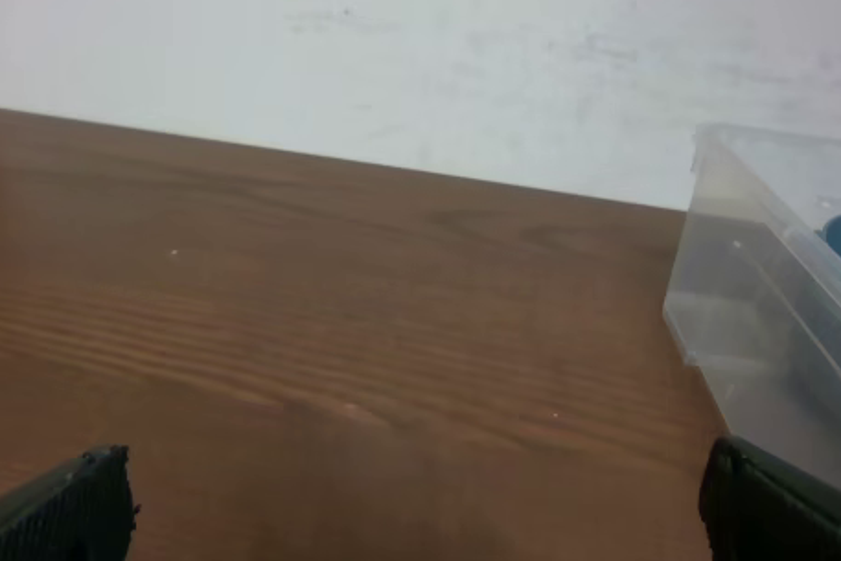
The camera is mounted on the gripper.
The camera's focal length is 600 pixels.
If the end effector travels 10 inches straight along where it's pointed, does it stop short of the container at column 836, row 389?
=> no
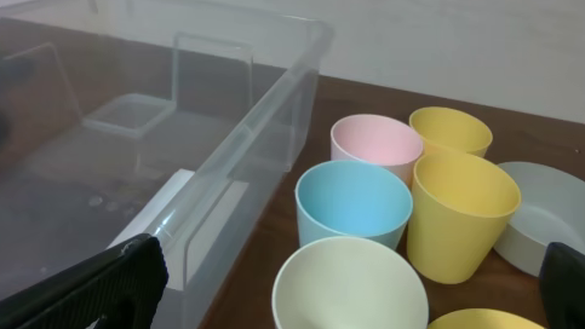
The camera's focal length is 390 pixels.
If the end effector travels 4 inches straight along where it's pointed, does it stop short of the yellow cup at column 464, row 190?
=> yes
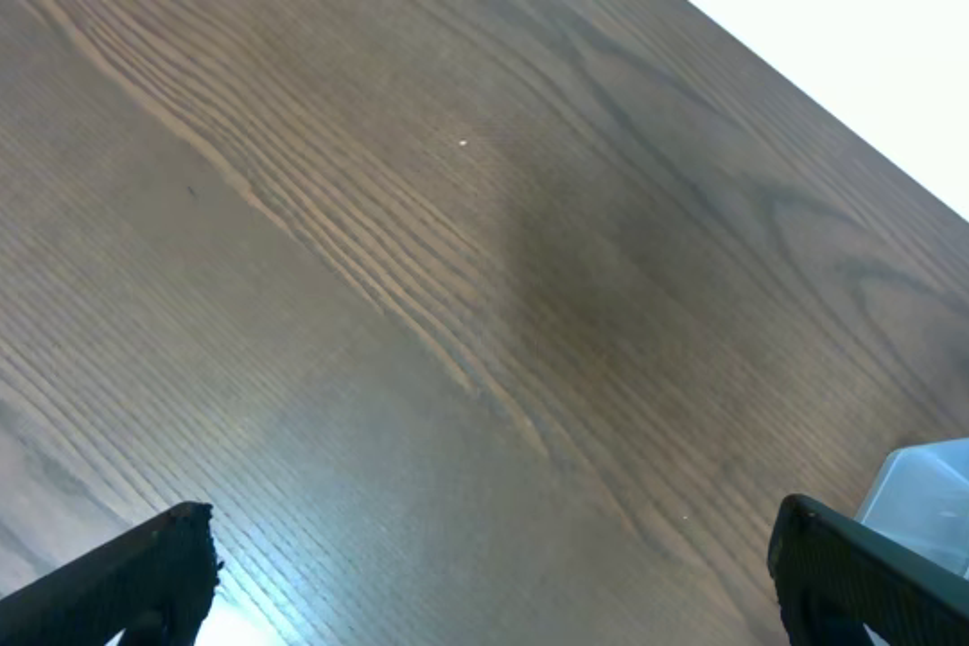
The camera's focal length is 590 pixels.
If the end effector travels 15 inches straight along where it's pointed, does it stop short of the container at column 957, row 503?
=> no
